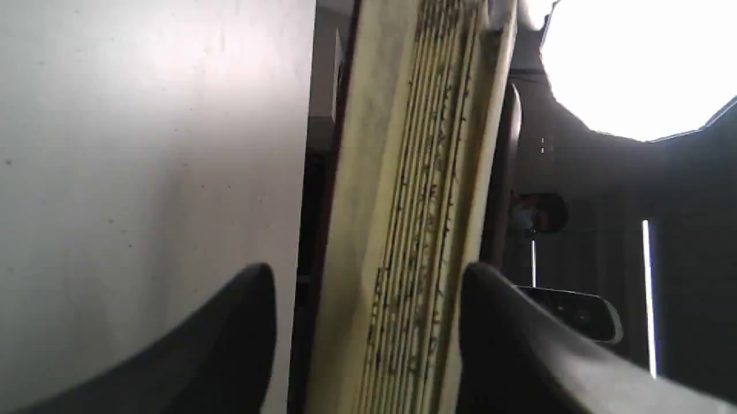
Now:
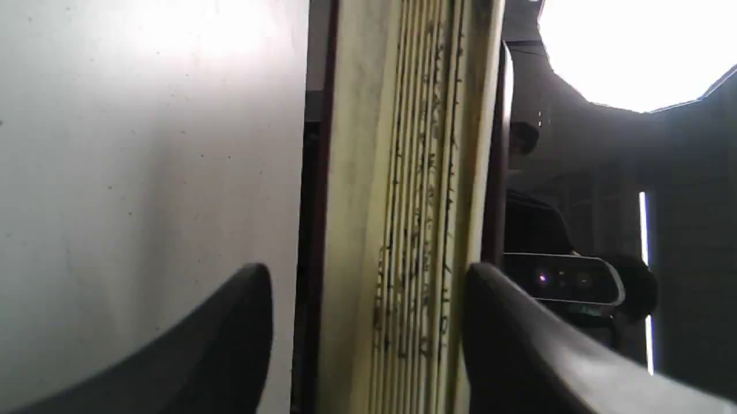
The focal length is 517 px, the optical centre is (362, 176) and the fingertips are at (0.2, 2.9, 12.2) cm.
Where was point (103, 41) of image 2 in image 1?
[111, 79]
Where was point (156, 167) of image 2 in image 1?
[159, 196]
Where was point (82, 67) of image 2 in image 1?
[90, 104]
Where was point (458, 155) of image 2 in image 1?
[458, 187]
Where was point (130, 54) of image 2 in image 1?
[136, 91]
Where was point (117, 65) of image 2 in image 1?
[124, 102]
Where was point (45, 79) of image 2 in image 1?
[53, 117]
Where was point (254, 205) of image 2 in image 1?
[255, 229]
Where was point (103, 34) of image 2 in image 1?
[111, 73]
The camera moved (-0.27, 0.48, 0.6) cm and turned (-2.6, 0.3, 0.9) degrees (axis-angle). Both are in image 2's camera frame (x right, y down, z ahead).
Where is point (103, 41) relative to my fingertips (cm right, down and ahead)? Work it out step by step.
Same point in image 1: (111, 79)
Lens distortion: small
With the camera's turn undone = (111, 79) rotated by (2.6, -0.3, -0.9) degrees = (104, 58)
Parallax in y = 58 - 41 = 17 px
Pixels from centre = 58 - 176 = -118 px
Depth = (focal length · move down - pixels from centre · move ahead) / parallax = (517 · 0.48 - (-118) · 0.6) / 17 = (248.16 - (-70.8)) / 17 = 318.96 / 17 = 18.8 cm
Right of the camera = (x - centre x) · depth / focal length = (103 - 362) · 18.8 / 517 = -9.4 cm
Down from the camera = (y - centre y) · depth / focal length = (41 - 176) · 18.8 / 517 = -4.9 cm
From the fingertips = (right, down, depth) - fingertips = (-9.4, -4.9, 18.8) - (0.2, 2.9, 12.2) = (-9.6, -7.8, 6.6) cm
Would the fingertips close on that exact spot? no
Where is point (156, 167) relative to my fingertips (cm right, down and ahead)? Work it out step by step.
Same point in image 1: (159, 196)
Lens distortion: small
With the camera's turn undone = (159, 196) rotated by (2.6, -0.3, -0.9) degrees = (156, 176)
Parallax in y = 176 - 167 = 9 px, too small to triangulate
Depth ≈ 22.0 cm
Right of the camera = (x - centre x) · depth / focal length = (156 - 362) · 22.0 / 517 = -8.8 cm
Down from the camera = (y - centre y) · depth / focal length = (167 - 176) · 22.0 / 517 = -0.4 cm
From the fingertips = (right, down, depth) - fingertips = (-8.8, -0.4, 22.0) - (0.2, 2.9, 12.2) = (-9.0, -3.3, 9.8) cm
Would the fingertips close on that exact spot? no
